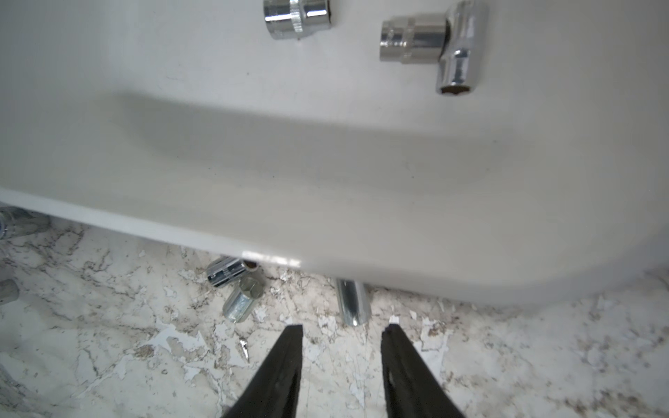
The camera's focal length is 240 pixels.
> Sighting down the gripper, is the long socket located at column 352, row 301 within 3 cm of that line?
yes
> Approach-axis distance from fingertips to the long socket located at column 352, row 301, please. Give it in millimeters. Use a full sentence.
Ignoring sideways offset, the long socket located at column 352, row 301 is ahead of the fingertips along the gripper's pointing direction by 33 mm.
